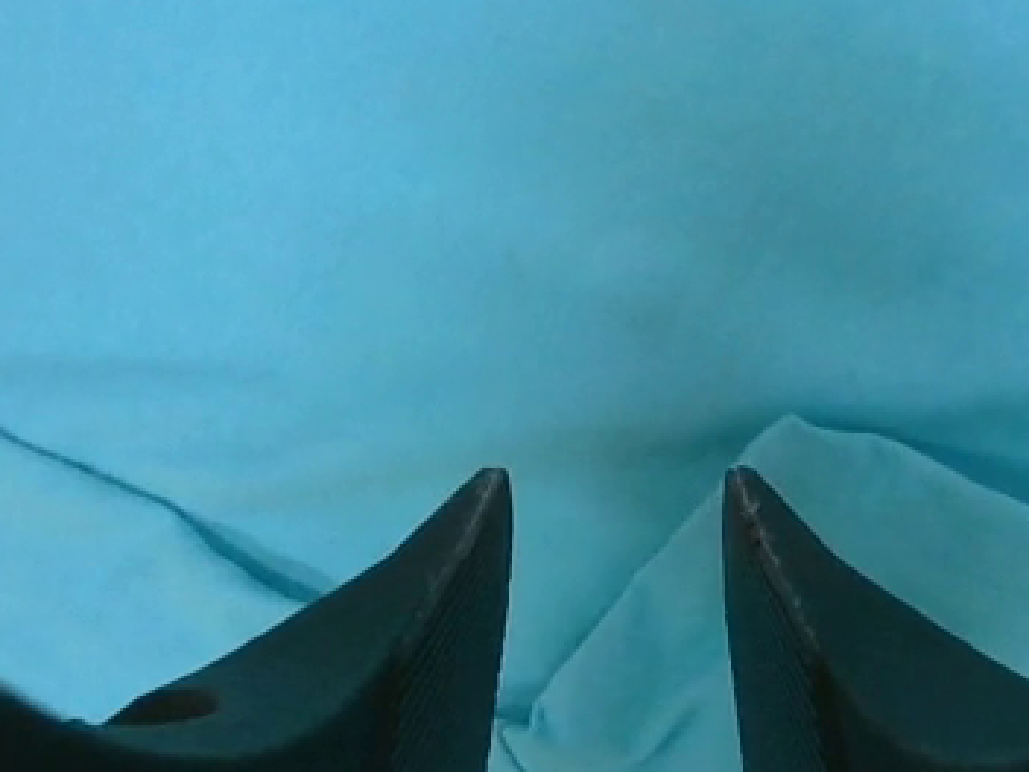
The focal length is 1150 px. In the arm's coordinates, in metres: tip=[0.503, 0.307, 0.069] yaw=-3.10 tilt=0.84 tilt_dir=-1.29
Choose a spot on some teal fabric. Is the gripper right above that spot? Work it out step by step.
Teal fabric: pixel (287, 83)
Where the gripper would land: (690, 442)
Error right in the image ≈ -0.073 m
Error up in the image ≈ 0.063 m
Image right, in the arm's axes = (cos(yaw), sin(yaw)) = (cos(-3.10), sin(-3.10)) = (-0.999, -0.042)
Image up, in the arm's axes = (-sin(yaw), cos(yaw)) = (0.042, -0.999)
Move = error right × image right + error up × image up = -0.073 × (-0.999, -0.042) + 0.063 × (0.042, -0.999) = (0.076, -0.060) m
Target = tip + move = (0.503, 0.307) + (0.076, -0.060) = (0.579, 0.247) m
Length of the move = √(0.076² + (-0.060)²) = 0.097 m
Lined up (within 0.02 m)? 0.097 ≥ 0.02, so no
